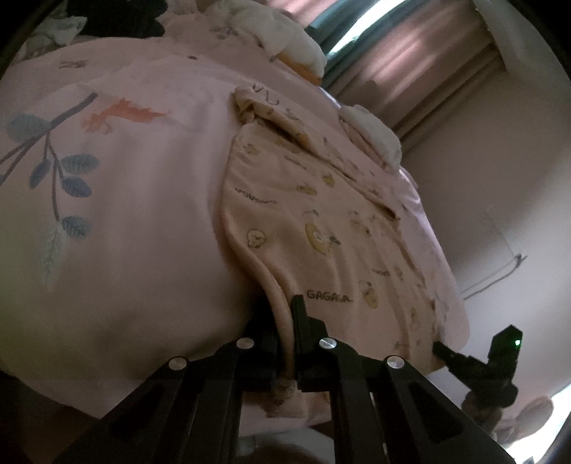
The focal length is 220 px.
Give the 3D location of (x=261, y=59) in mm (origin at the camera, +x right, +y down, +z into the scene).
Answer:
(-77, -592, 525)

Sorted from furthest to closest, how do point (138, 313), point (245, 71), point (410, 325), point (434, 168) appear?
point (434, 168) > point (245, 71) > point (410, 325) > point (138, 313)

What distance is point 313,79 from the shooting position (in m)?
0.69

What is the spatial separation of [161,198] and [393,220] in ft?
1.30

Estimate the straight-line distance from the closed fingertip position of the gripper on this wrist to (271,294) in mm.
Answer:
31

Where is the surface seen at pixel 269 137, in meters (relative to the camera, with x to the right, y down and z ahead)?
(-0.019, -0.126, 0.242)

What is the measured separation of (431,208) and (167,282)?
5.447ft

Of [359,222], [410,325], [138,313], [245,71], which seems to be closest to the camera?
[138,313]

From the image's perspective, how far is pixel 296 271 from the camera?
0.13 meters

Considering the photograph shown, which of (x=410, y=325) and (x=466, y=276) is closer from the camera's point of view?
(x=410, y=325)

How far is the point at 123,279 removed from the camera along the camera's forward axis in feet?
0.23

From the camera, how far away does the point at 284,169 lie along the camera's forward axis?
0.688ft

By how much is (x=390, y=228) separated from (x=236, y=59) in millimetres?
631

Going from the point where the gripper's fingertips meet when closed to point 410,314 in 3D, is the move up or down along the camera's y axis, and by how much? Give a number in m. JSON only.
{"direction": "down", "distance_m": 0.045}

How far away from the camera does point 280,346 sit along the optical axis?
0.09 meters

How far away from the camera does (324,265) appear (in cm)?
14.6

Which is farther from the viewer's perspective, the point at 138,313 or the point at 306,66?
the point at 306,66

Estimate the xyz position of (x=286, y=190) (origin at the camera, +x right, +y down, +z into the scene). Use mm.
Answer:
(1, -45, 186)

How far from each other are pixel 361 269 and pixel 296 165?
0.13 meters

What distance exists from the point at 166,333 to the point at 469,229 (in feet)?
5.12

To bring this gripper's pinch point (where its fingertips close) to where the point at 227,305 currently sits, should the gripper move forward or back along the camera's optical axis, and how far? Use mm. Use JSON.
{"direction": "back", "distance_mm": 30}

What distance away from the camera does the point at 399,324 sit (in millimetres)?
183

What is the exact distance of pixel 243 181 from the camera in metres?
0.16

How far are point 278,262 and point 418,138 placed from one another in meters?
1.91

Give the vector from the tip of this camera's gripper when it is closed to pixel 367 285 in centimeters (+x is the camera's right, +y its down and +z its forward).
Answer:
(6.9, 0.1, 4.4)

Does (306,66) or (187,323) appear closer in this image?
(187,323)

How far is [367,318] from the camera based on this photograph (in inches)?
6.01
